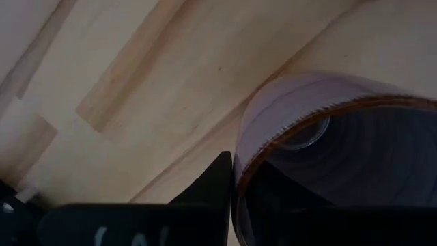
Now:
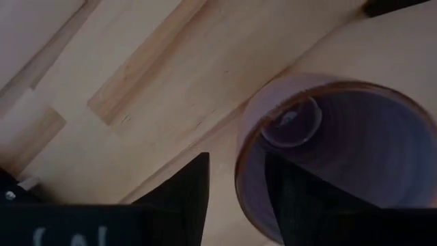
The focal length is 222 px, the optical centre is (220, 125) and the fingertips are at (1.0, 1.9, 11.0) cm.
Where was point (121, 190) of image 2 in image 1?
[124, 195]
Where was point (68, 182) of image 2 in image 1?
[67, 191]
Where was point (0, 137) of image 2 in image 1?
out of view
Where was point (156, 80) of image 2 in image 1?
[144, 83]
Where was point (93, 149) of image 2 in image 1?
[87, 158]
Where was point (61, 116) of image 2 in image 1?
[51, 125]
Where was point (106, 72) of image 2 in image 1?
[91, 76]
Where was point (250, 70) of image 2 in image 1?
[248, 65]
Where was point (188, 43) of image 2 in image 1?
[174, 41]
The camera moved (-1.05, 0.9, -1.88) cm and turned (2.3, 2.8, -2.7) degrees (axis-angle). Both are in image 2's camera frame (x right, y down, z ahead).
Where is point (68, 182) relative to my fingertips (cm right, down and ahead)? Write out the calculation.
Match in image 1: (67, 191)
Lens distortion: small
Corrected for the turn = (67, 191) rotated by (-2.3, -2.8, 2.7) degrees = (45, 195)
Disparity in x = 45 − 68 = -23 px
Pixels from centre = 45 − 220 = -175 px
Depth = (focal length × move right − pixels from centre × move ahead) / disparity = (222 × (-1.05) − (-175) × (-1.88)) / (-23) = (-233.1 − 329) / (-23) = -562.1 / (-23) = 24.4 cm
Right of the camera ≈ -16.9 cm
Down from the camera ≈ 6.3 cm
From the fingertips = (right, down, depth) − fingertips = (-16.9, 6.3, 24.4) − (1.0, 1.9, 11.0) = (-17.9, 4.4, 13.4) cm
Between the fingers? no
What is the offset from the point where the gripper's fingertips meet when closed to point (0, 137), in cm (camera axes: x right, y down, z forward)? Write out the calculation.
Match in image 1: out of view, so can't triangulate
Depth ≈ 22.4 cm
Right of the camera ≈ -22.5 cm
Down from the camera ≈ 1.2 cm
From the fingertips = (right, down, depth) − fingertips = (-22.5, 1.2, 22.4) − (1.0, 1.9, 11.0) = (-23.5, -0.7, 11.4) cm
Between the fingers? no
